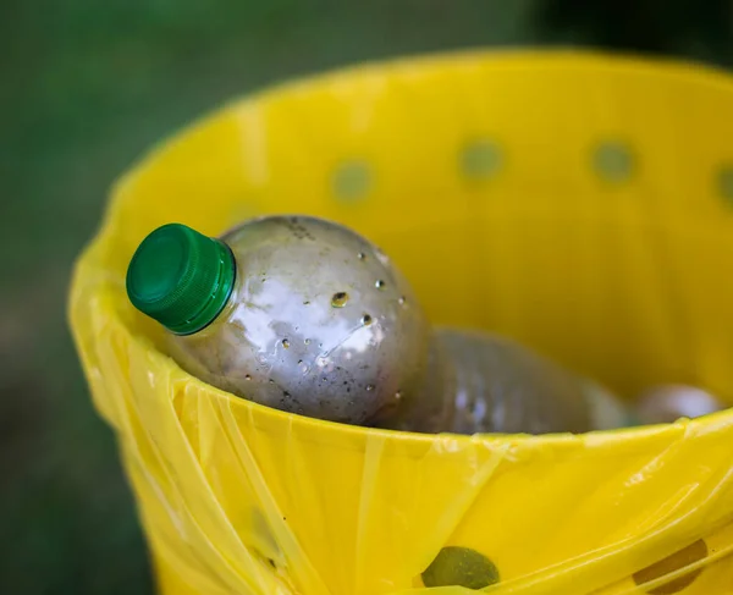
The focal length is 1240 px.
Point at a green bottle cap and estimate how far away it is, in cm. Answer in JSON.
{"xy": [181, 277], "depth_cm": 33.5}
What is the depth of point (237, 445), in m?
0.33
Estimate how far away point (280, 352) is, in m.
0.36
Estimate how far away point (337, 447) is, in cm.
31.9
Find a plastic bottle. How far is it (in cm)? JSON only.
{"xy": [340, 334], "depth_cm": 36.4}
